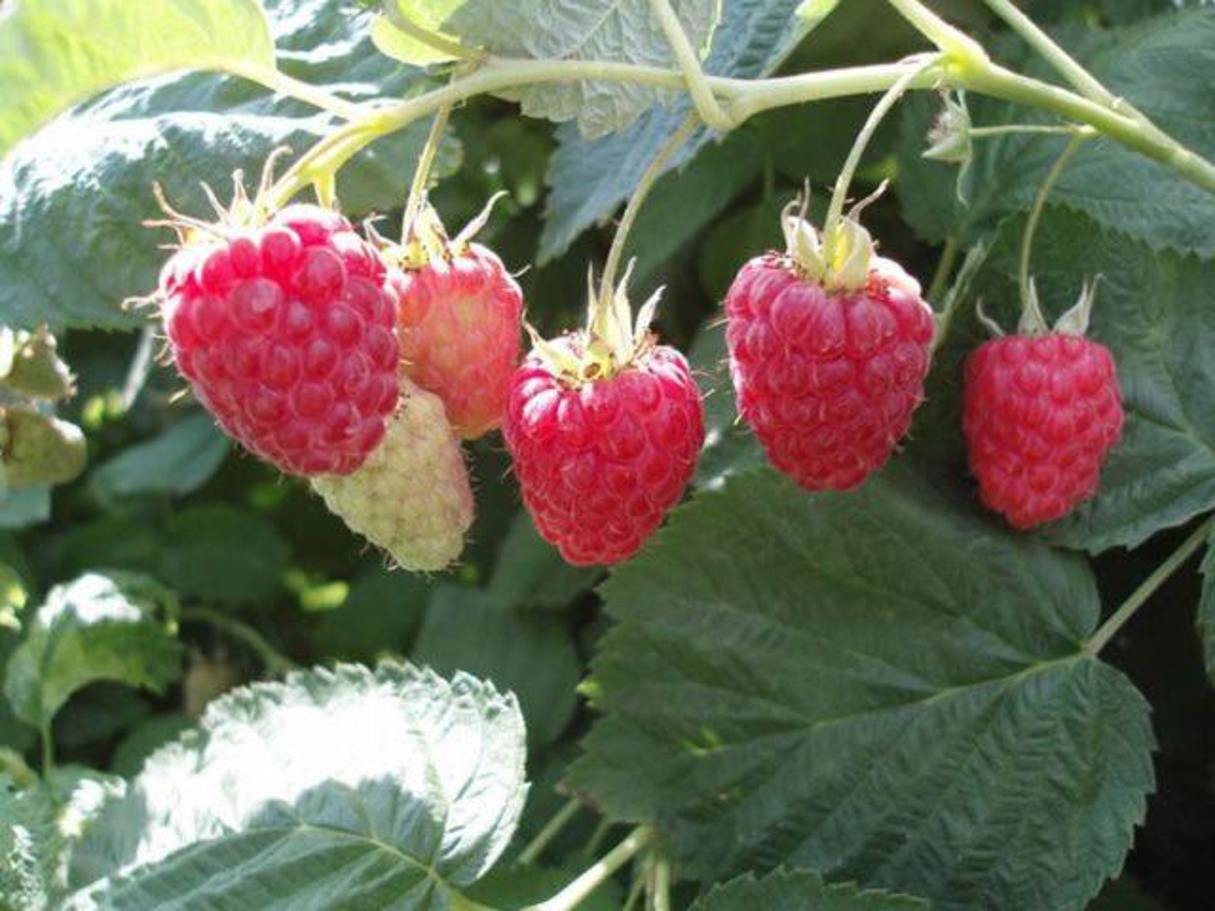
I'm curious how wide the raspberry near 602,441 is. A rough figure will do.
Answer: 0.02 m
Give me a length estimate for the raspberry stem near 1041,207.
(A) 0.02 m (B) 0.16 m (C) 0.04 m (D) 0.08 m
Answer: A
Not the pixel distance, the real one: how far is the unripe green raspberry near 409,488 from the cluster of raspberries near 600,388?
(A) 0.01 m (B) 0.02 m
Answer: B
